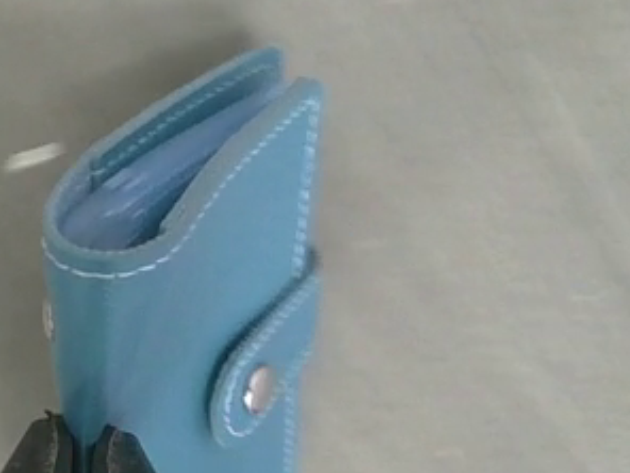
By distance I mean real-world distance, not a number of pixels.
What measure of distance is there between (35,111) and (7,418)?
2.66 inches

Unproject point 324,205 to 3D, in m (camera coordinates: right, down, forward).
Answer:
(0.001, -0.007, 0.213)

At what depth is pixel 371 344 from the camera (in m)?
0.233

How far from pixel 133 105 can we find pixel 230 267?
0.152 feet

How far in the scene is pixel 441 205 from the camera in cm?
22.9

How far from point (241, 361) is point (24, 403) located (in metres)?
0.057

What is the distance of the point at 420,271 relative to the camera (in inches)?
9.16

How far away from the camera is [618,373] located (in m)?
0.278

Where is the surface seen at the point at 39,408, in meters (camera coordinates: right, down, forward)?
(-0.060, 0.038, 0.194)

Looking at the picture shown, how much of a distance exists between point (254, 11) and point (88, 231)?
0.256ft

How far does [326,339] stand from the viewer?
0.226 m

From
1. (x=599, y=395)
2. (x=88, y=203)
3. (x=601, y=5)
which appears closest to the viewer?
(x=88, y=203)

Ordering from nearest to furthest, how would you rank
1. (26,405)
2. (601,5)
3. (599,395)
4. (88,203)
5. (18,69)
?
(88,203) < (18,69) < (26,405) < (601,5) < (599,395)

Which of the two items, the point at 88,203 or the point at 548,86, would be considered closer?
the point at 88,203

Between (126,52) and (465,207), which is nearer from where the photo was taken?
(126,52)

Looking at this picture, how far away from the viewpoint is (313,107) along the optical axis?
17.7 centimetres

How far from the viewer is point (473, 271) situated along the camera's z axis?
0.240 metres

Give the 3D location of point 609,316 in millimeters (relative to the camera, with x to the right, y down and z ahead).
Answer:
(76, 22, 268)

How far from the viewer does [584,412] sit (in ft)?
0.909

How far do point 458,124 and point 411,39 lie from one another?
0.080 feet

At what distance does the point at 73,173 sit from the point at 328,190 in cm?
9.0

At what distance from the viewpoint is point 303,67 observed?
20.0 cm
